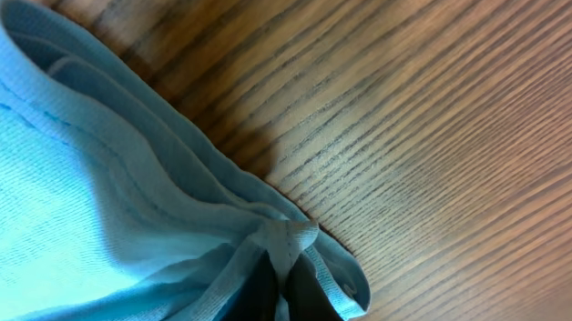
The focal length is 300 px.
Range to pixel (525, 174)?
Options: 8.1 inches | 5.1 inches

5.1 inches

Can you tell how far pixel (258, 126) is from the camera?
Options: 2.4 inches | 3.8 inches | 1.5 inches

3.8 inches

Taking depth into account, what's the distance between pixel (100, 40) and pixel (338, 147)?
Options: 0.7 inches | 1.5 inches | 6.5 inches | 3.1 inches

3.1 inches

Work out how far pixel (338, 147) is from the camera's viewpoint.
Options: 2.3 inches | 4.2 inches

4.2 inches

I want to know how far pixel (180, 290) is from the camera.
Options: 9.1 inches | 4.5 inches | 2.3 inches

4.5 inches

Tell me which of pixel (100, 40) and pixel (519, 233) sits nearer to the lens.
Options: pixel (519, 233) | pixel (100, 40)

pixel (100, 40)

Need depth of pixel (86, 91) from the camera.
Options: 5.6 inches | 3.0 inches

3.0 inches

